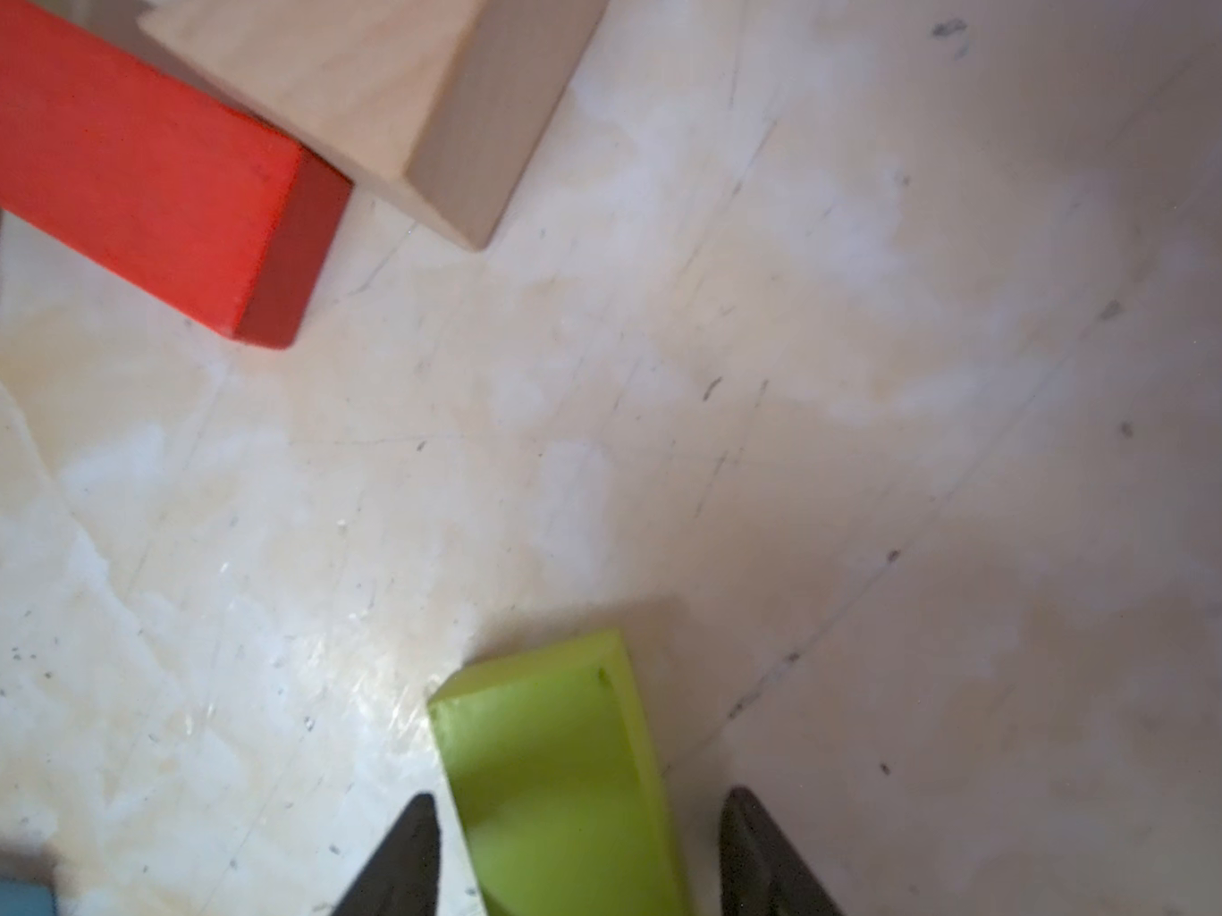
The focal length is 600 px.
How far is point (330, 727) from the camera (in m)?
0.111
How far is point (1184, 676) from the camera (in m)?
0.086
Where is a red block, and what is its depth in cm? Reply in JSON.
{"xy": [147, 174], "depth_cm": 9.3}
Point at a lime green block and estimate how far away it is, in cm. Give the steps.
Location: (535, 718)
Edges: (478, 881), (672, 830)
Span in pixels = sqrt((672 - 478)^2 + (881 - 830)^2) = 201 px
True span ≈ 3.1 cm
Depth = focal length * true span / span in pixels = 600 * 3.1 / 201 = 9.3 cm
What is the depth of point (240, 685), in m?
0.114
